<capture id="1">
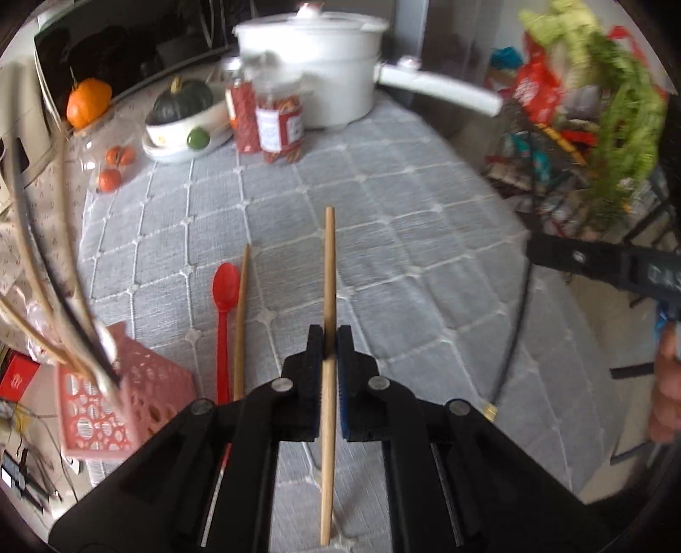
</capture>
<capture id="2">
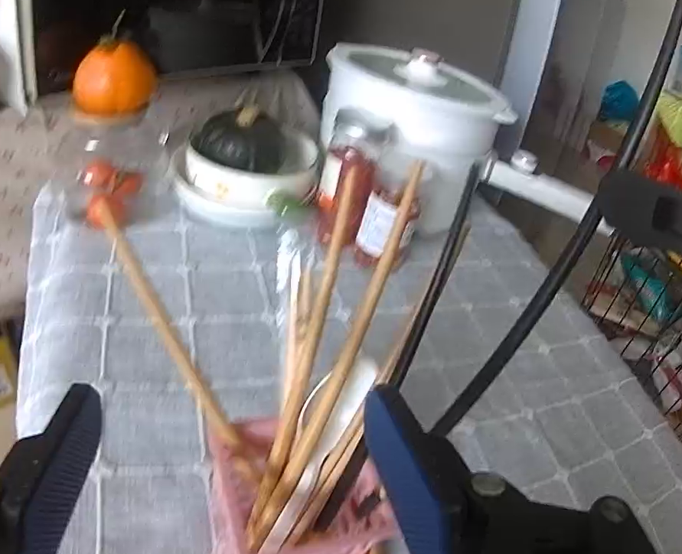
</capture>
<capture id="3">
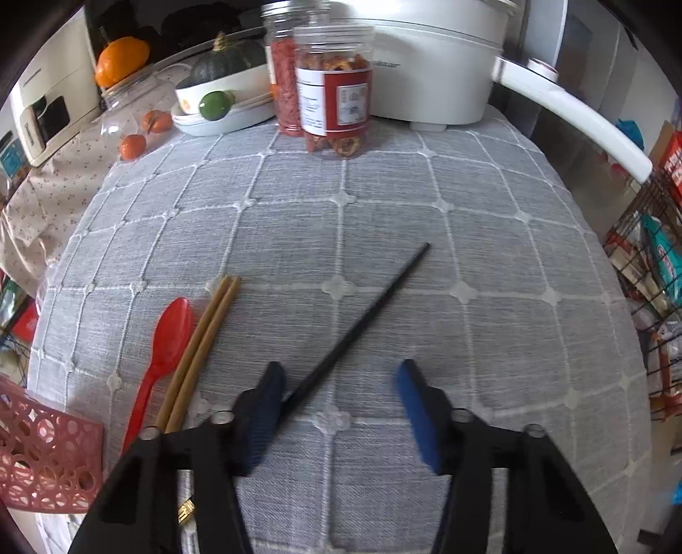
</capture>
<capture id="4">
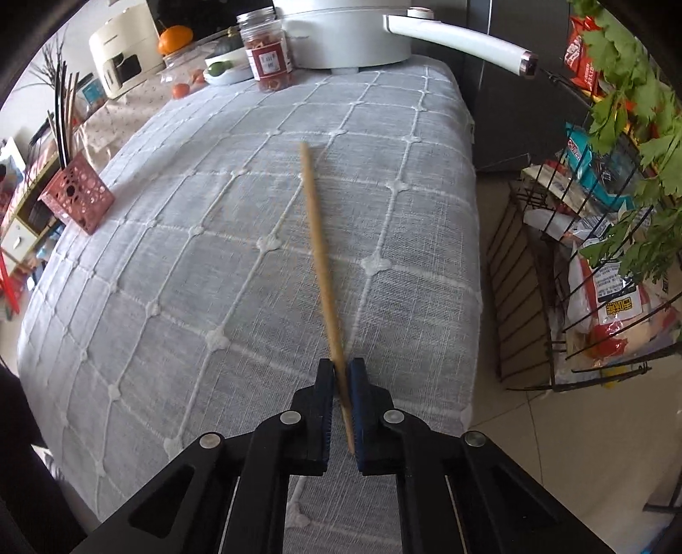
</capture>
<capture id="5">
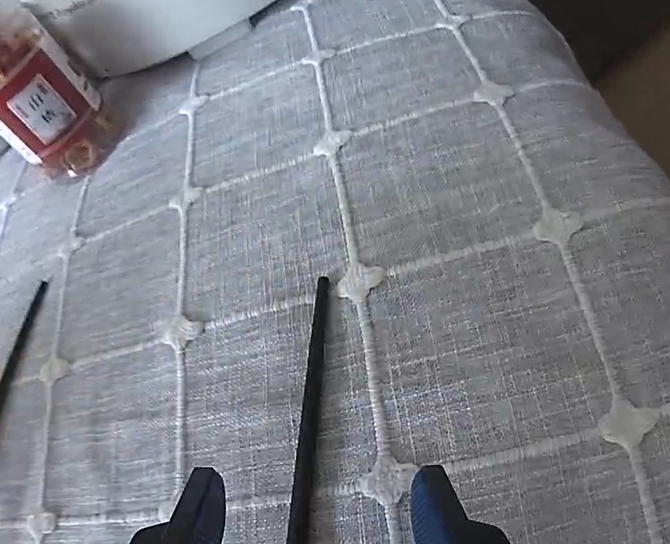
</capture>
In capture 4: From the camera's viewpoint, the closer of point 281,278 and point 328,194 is point 281,278.
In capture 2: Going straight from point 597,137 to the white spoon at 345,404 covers 2.762 m.
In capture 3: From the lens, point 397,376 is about 0.116 m away.
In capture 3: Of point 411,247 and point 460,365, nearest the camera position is point 460,365.
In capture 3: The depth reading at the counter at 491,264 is 0.147 m.
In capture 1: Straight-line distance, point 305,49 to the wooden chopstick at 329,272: 0.291 m.
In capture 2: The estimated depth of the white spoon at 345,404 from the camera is 0.218 m.
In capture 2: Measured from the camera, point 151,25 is 0.473 m away.
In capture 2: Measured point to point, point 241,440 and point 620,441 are 0.386 m apart.
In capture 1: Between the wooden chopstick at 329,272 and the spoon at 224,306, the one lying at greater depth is the spoon.
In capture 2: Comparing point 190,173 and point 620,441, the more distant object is point 190,173.
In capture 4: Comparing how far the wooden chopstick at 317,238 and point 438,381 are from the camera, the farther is the wooden chopstick at 317,238.
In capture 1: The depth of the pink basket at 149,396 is 0.111 m.
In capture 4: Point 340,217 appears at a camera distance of 0.168 m.
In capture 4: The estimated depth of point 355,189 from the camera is 0.179 m.
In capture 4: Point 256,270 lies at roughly 0.158 m from the camera.
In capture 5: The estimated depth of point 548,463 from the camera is 0.130 m.
